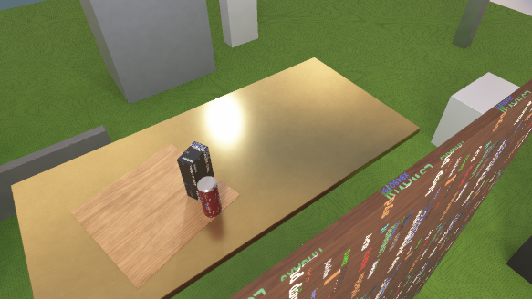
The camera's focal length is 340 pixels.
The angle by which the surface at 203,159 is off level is 89°.
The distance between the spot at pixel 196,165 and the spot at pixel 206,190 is 8 cm.
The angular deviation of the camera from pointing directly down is 43°.
